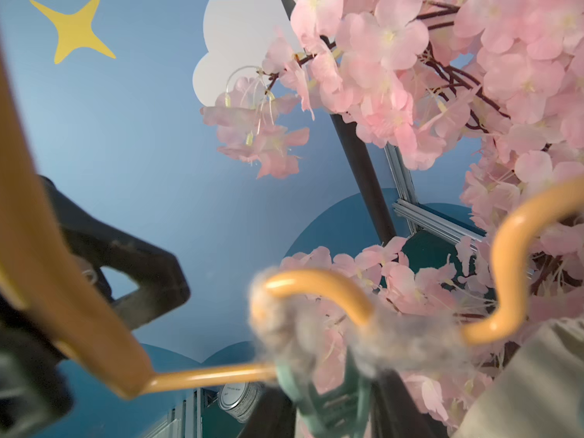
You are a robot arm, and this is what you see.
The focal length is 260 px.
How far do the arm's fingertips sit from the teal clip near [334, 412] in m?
0.015

